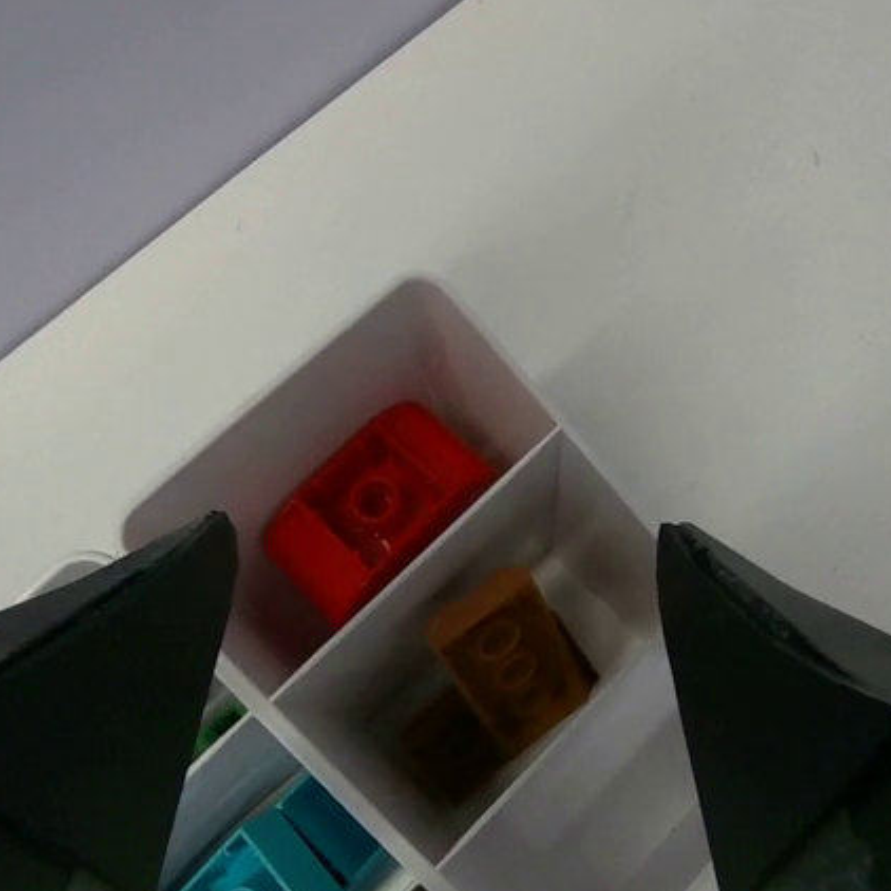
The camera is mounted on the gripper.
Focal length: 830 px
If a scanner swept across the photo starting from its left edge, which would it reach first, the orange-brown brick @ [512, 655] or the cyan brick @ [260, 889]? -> the cyan brick
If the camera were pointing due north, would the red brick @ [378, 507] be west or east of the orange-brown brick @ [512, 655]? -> west
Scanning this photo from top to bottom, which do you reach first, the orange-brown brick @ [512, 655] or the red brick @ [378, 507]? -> the red brick
